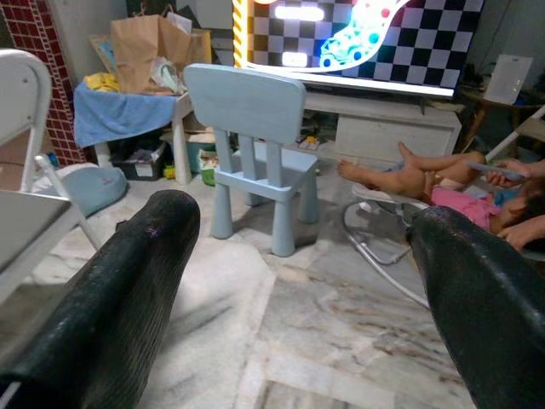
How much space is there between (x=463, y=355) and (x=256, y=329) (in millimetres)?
936

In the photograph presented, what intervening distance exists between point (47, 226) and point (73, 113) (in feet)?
3.255

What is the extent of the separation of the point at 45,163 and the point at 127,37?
0.842 meters

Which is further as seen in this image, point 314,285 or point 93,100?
point 93,100

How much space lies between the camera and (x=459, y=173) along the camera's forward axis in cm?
112.1

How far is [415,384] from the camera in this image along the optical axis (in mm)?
844

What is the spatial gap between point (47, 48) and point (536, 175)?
1719 millimetres

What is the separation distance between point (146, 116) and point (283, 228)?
736 mm

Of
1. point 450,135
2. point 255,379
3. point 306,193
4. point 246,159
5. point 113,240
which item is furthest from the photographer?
point 450,135

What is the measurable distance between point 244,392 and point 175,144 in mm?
1003

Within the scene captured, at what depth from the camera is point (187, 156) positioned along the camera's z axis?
5.051 ft

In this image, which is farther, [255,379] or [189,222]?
[255,379]

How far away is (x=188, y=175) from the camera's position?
156.3cm

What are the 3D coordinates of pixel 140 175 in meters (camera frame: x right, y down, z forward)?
(-0.583, -0.113, 1.558)

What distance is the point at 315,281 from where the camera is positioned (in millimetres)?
1099

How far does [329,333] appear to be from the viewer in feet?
3.115

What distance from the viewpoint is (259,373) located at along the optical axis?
0.856 meters

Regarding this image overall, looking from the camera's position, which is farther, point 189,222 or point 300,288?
point 300,288

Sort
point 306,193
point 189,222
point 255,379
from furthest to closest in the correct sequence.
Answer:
point 306,193 → point 255,379 → point 189,222

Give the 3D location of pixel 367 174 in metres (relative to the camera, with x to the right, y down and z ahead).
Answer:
(0.311, -0.084, 1.120)

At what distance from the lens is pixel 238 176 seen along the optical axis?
3.567 ft

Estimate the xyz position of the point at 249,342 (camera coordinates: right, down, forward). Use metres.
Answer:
(-0.058, 0.377, 0.920)

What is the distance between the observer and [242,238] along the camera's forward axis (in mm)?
1264
